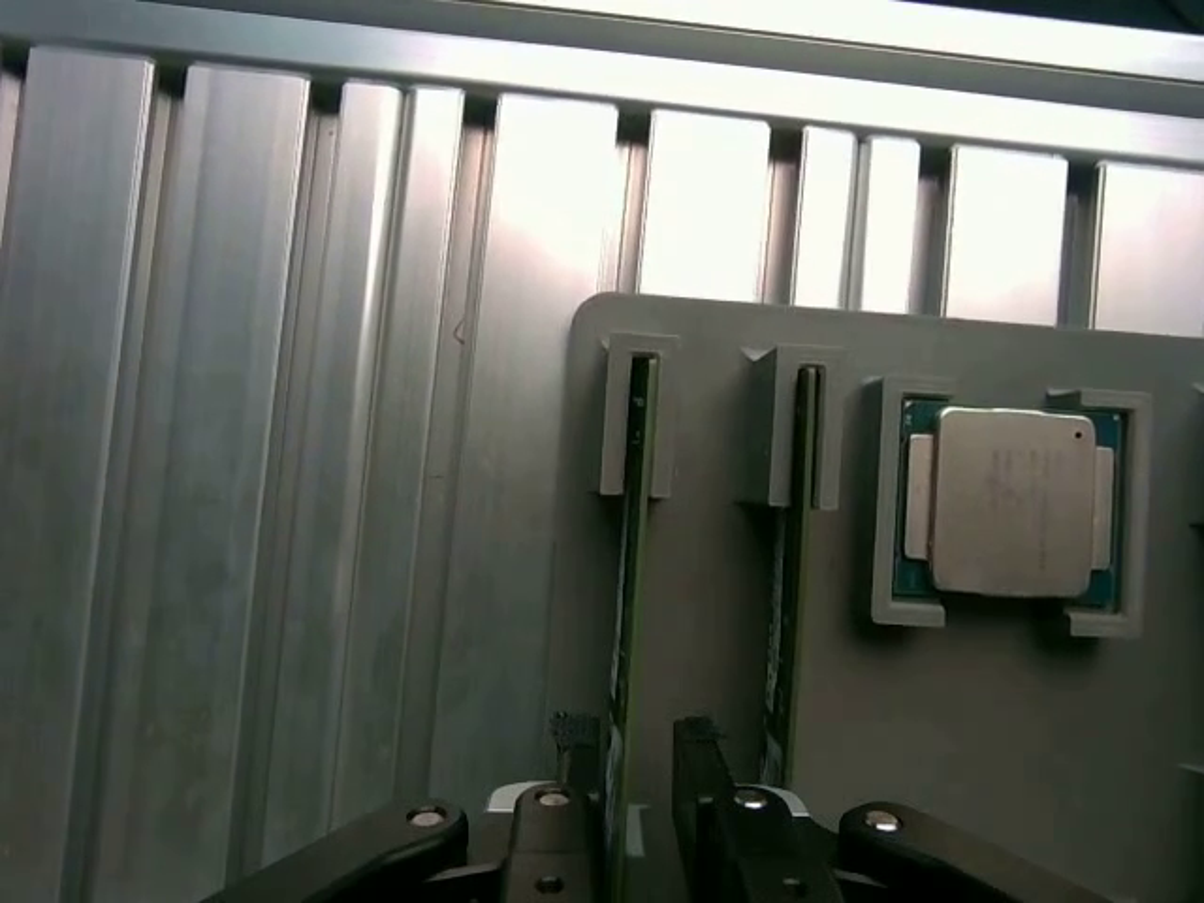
[request] Does the square silver processor chip located at (1013,493) come after or before the image centre in a right-to-left scan?
[reply] before
[request] Suppose someone pokes the square silver processor chip located at (1013,493) so it slides right in the picture; does it go toward the centre or away from the centre of the frame?
[reply] away from the centre
